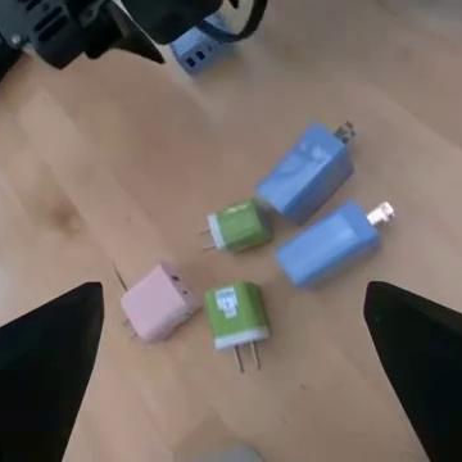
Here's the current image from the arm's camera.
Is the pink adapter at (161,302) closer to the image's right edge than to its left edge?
no

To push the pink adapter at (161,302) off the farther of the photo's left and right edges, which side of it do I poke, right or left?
left

